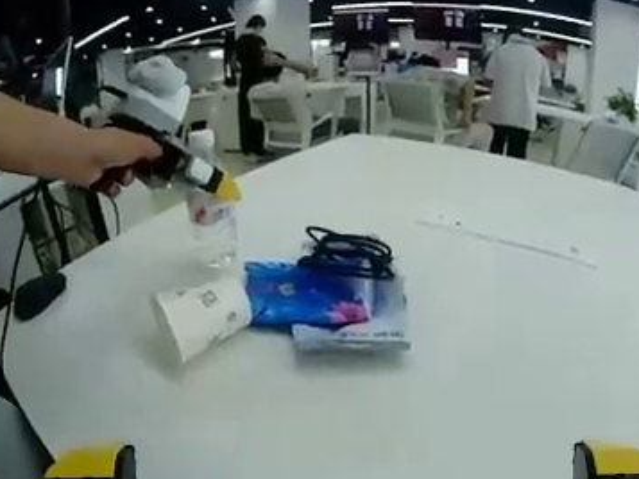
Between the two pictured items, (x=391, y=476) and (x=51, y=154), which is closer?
(x=391, y=476)

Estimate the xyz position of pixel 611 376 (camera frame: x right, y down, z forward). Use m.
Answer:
(0.280, 0.124, 0.266)

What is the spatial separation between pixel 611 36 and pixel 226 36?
19.481 feet

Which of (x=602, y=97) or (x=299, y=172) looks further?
(x=602, y=97)

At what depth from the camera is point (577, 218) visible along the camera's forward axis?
1.982 ft

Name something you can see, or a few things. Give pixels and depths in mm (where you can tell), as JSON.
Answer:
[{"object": "coiled black cable", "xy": [348, 247]}, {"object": "white paper cup", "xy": [201, 317], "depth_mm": 322}]

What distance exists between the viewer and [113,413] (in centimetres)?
27.4

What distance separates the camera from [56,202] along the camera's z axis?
1.370 metres

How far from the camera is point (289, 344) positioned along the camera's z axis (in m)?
0.352

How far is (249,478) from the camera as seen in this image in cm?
22.2

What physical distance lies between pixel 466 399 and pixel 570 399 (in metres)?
0.100

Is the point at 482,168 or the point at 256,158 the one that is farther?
the point at 256,158

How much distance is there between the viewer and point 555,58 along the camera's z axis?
4574 mm

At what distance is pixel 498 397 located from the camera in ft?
0.885

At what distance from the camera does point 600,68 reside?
3828mm

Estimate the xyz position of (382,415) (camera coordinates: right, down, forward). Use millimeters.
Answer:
(48, 137, 269)

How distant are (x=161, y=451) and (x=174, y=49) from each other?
21.614 feet

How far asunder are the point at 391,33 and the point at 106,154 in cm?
356.5
